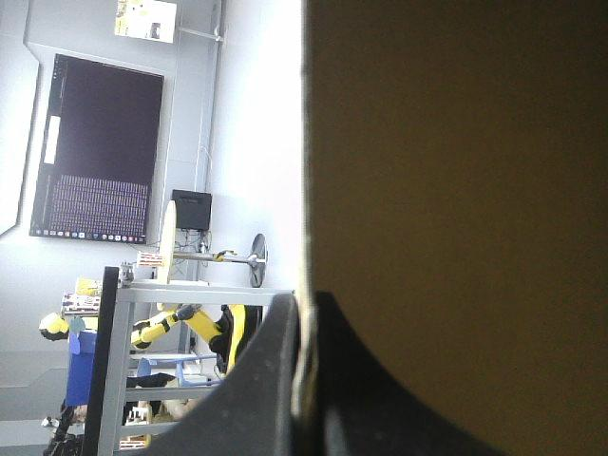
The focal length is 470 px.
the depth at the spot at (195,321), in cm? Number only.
365.1

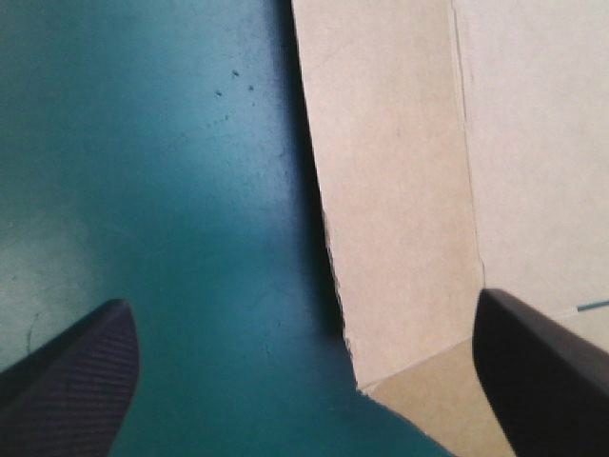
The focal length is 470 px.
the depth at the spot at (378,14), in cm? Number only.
24.7

